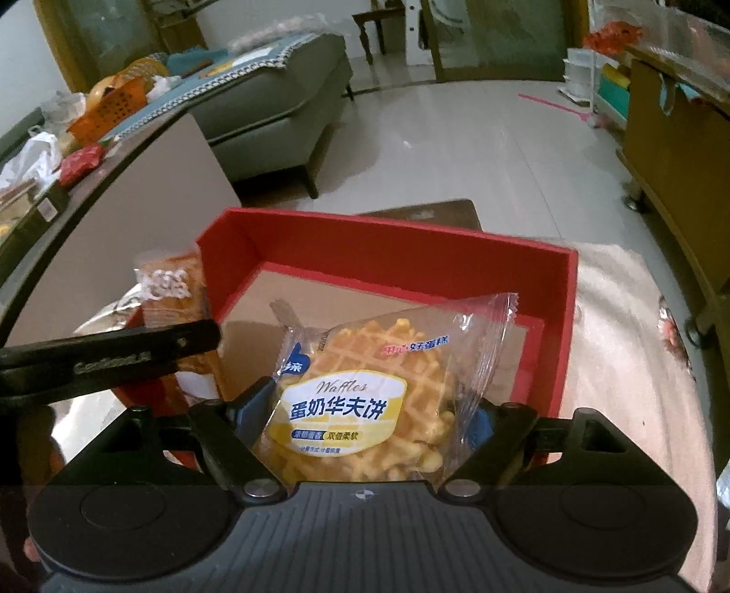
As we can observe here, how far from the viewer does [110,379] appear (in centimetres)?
12.1

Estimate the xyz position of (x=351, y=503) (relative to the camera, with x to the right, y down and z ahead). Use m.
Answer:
(-0.002, 0.034, 0.053)

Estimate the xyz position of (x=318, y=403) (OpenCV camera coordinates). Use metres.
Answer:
(-0.015, 0.031, 0.110)

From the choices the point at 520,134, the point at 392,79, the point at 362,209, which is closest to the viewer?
the point at 362,209

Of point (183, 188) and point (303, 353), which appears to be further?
point (183, 188)

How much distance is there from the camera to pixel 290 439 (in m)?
0.103

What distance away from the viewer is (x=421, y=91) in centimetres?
130.8

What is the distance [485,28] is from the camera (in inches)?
43.90

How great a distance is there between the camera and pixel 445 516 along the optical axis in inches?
1.91

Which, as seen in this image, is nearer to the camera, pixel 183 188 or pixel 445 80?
pixel 183 188

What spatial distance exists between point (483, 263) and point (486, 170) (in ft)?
2.422

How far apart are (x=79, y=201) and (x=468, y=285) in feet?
1.660

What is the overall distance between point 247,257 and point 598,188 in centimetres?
83.0

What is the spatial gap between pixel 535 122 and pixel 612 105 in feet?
1.050

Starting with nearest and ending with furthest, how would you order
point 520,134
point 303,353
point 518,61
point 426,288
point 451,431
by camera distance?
1. point 451,431
2. point 303,353
3. point 426,288
4. point 520,134
5. point 518,61

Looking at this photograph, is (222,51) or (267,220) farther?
(222,51)

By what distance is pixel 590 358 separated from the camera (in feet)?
0.623

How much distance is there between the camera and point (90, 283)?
35.6 cm

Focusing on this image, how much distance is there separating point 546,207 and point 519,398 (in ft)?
2.130

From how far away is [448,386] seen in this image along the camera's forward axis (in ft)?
0.356

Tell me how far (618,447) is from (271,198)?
1010 millimetres

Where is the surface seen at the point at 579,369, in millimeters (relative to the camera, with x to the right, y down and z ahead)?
(141, 40, 188)

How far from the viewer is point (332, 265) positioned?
0.277 m
